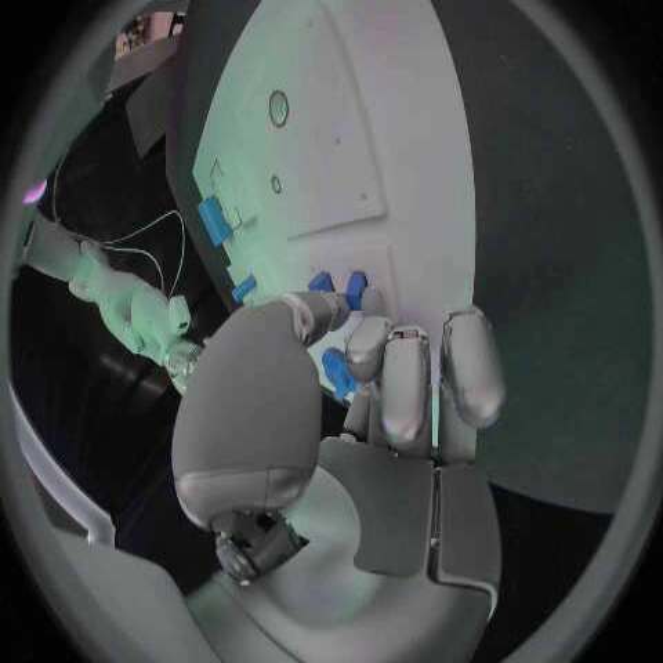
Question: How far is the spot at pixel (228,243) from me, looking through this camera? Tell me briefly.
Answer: Seen from the camera, the spot at pixel (228,243) lies at a depth of 28 cm.

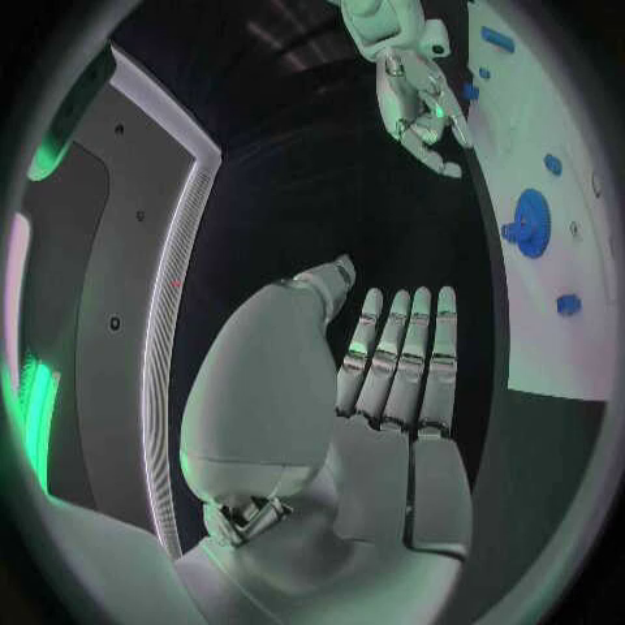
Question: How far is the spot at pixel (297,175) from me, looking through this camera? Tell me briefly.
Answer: Seen from the camera, the spot at pixel (297,175) lies at a depth of 82 cm.

